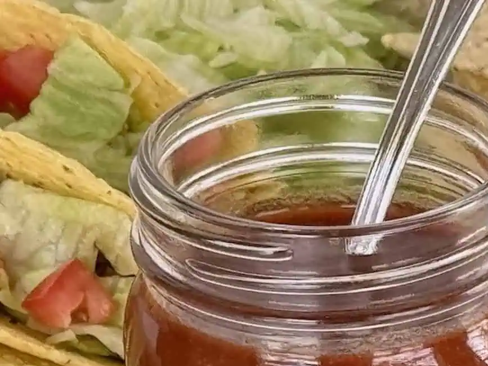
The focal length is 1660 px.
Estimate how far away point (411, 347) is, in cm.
28.3
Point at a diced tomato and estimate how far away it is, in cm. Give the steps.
Location: (70, 298)
Endpoints: (21, 303), (110, 294)
Size in pixels = √((110 − 21)² + (303 − 294)²) = 89 px
Real size ≈ 1.9 cm
Distance = focal length × real size / size in pixels = 1660 × 1.9 / 89 = 35.4 cm
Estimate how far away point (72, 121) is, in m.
0.388
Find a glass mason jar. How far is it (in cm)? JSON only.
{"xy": [328, 346], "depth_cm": 28.2}
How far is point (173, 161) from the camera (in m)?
0.308
